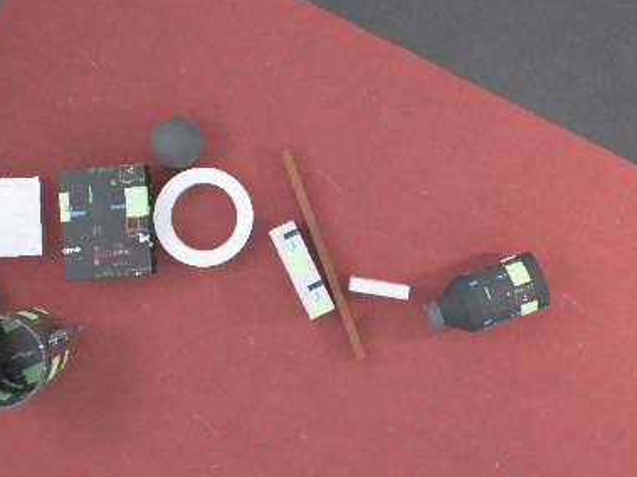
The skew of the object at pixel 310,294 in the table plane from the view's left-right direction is 65 degrees.
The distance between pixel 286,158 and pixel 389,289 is 0.181 m.
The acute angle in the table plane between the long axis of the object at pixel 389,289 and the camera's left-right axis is 9 degrees.
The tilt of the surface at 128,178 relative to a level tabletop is 0 degrees.
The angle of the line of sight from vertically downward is 3 degrees.
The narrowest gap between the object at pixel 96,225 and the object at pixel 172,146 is 0.012 m.
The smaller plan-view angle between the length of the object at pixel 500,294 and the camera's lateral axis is 20 degrees.
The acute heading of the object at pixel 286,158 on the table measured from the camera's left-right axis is 70 degrees.
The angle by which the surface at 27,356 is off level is 0 degrees.
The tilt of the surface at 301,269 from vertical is 90 degrees.
